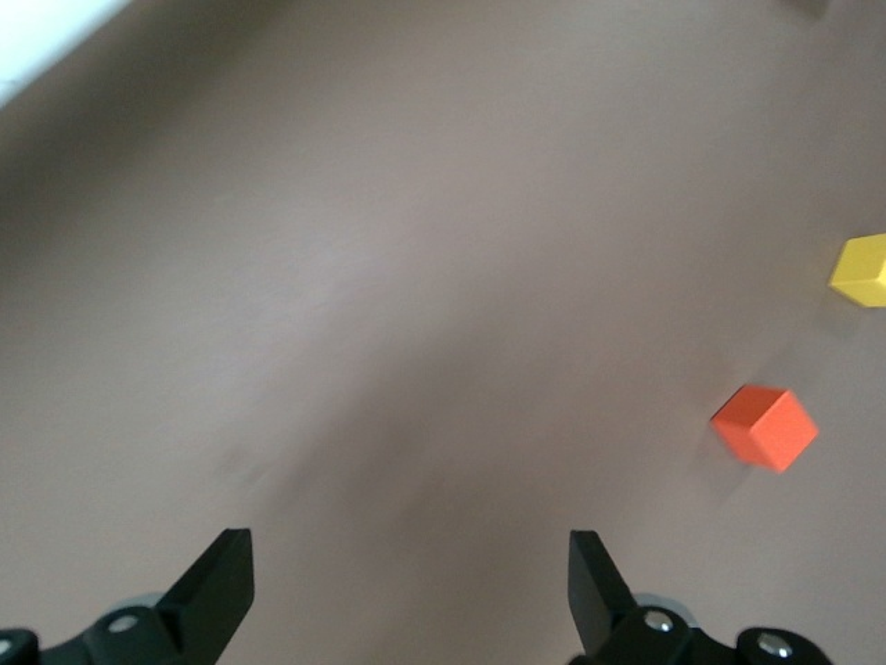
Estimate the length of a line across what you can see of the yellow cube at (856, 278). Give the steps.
Physical size ≈ 6.0 cm
Endpoints: (856, 238), (856, 302)
Size in pixels = 302 − 238 = 64 px
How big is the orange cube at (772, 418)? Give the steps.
Physical size ≈ 7.4 cm
Endpoints: (735, 456), (795, 396)
Size in pixels = √((795 − 735)² + (456 − 396)²) = 85 px
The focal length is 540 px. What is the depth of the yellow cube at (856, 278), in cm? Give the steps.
Depth = focal length × physical size ÷ size in pixels = 540 × 6.0 ÷ 64 = 50.6 cm
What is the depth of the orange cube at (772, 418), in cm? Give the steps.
Depth = focal length × physical size ÷ size in pixels = 540 × 7.4 ÷ 85 = 47.0 cm
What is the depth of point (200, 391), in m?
0.387
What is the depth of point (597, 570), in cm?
12.6
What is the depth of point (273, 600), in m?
0.399
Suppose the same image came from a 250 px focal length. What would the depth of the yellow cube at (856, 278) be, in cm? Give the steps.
Depth = focal length × physical size ÷ size in pixels = 250 × 6.0 ÷ 64 = 23.4 cm
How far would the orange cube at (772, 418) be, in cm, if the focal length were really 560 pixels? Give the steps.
Depth = focal length × physical size ÷ size in pixels = 560 × 7.4 ÷ 85 = 48.8 cm
